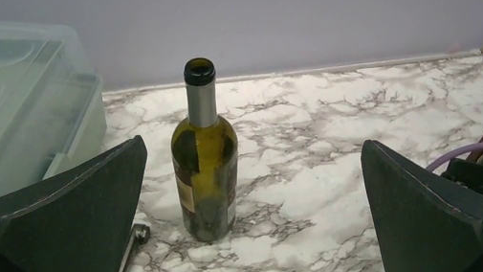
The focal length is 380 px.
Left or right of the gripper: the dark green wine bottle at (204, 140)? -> left
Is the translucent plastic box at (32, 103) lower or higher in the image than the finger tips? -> higher
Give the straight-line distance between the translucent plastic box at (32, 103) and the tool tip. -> roughly 380 mm
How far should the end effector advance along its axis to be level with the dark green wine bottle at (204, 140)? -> roughly 138 mm
